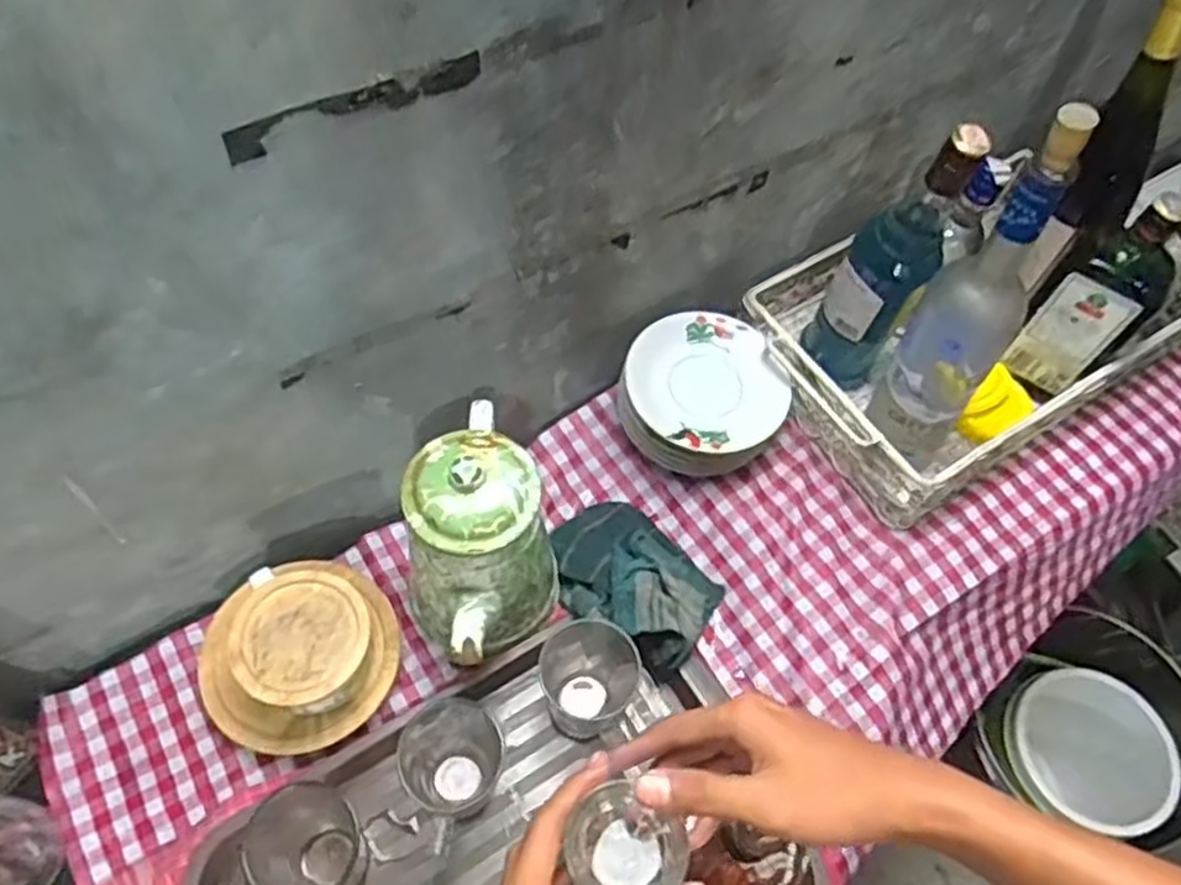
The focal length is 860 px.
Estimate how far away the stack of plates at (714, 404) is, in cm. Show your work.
Endpoints: (616, 393), (791, 393)
True size ≈ 16.6 cm
Size in pixels = 791 − 616 = 175 px
Distance = focal length × true size / size in pixels = 860 × 16.6 / 175 = 81.6 cm
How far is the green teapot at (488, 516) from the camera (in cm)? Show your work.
Endpoints: (472, 399), (518, 643)
True size ≈ 19.3 cm
Size in pixels = √((518 − 472)² + (643 − 399)²) = 248 px
Distance = focal length × true size / size in pixels = 860 × 19.3 / 248 = 66.9 cm
